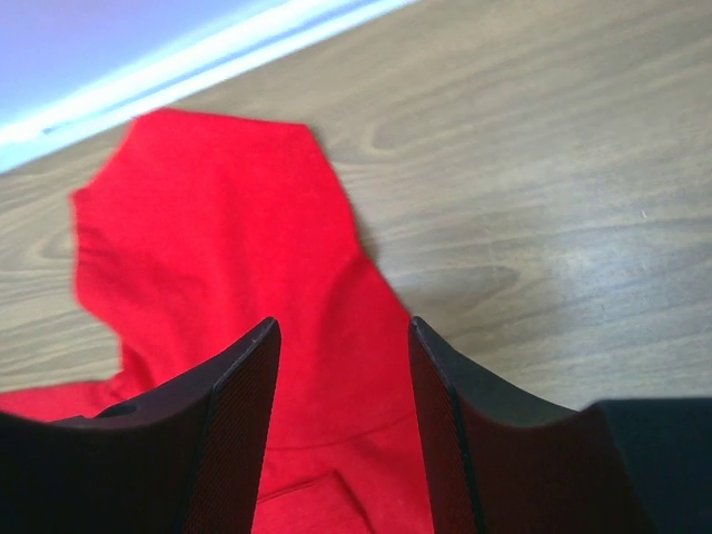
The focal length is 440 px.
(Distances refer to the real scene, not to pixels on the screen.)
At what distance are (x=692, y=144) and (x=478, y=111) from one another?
3.21 inches

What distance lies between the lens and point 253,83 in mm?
232

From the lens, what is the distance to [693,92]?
163 millimetres

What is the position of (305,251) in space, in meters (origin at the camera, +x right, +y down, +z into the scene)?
(-0.027, -0.009, 0.218)

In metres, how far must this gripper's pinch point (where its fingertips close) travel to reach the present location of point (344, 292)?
0.062

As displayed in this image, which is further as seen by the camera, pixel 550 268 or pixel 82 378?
pixel 82 378

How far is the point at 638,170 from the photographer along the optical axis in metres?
0.169

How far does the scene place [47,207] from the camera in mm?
287

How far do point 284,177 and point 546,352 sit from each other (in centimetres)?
14.7

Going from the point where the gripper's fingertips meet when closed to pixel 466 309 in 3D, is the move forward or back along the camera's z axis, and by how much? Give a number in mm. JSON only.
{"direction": "forward", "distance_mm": 43}

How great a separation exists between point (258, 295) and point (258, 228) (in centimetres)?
3.5

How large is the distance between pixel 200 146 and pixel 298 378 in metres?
0.135

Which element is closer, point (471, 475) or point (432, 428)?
point (471, 475)

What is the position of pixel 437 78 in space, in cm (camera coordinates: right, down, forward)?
(3.6, -8.7, 19.7)

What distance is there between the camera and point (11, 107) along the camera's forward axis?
27.6 cm

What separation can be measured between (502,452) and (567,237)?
0.487 feet

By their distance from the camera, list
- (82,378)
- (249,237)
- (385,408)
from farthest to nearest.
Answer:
1. (82,378)
2. (249,237)
3. (385,408)

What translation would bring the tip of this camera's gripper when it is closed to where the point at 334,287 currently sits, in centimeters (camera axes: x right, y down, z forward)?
(-0.6, -1.1, 6.3)

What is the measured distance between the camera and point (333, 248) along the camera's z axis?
212 mm

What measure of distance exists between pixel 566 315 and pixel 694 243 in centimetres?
5.3

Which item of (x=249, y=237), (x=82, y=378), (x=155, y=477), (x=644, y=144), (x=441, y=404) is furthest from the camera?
(x=82, y=378)

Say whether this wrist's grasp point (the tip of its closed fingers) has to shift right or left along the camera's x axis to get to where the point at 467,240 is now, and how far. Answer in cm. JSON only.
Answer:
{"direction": "right", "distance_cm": 5.4}

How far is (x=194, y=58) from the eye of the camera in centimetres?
24.7

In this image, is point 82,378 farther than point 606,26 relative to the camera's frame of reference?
Yes

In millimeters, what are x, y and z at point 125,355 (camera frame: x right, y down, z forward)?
(-138, 51, 256)

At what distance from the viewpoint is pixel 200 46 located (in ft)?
0.803

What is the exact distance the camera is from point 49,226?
28.6cm
